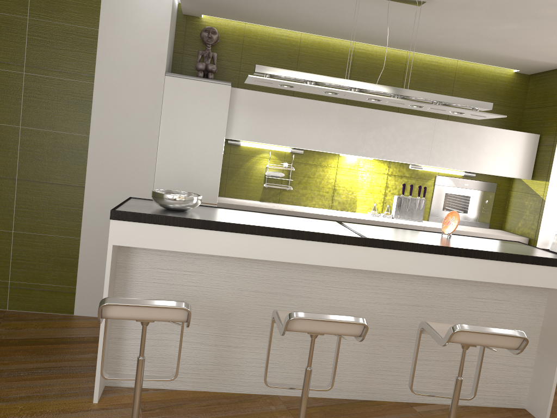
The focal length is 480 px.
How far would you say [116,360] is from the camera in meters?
2.98

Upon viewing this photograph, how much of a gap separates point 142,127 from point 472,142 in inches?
116

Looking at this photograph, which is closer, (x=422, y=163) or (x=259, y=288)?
(x=259, y=288)

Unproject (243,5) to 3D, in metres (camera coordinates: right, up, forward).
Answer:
(-0.28, 1.60, 3.79)

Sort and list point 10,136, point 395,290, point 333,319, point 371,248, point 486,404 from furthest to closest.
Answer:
point 10,136 > point 486,404 > point 395,290 > point 371,248 > point 333,319

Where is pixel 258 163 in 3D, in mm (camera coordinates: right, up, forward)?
(-188, 429, 4558)

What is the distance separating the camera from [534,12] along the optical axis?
10.1 feet

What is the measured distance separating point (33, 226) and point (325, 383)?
2.60 metres

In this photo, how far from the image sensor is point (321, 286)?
3106 millimetres

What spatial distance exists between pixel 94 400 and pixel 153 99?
228 cm

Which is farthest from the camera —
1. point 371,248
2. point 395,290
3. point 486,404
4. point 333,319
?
point 486,404

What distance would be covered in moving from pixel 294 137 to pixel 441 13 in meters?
1.52

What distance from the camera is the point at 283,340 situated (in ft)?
10.2

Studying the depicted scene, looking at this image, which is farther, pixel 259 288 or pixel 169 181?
pixel 169 181

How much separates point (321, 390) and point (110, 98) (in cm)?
273

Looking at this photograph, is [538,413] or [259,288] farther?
[538,413]

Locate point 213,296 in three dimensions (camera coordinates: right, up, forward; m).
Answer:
(-0.41, -0.55, 3.02)

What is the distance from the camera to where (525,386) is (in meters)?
3.42

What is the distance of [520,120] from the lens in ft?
16.0

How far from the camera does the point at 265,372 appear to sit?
2642mm

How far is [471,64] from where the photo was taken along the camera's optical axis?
4.72 m

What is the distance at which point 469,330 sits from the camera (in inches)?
92.4

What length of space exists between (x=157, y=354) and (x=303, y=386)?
102cm
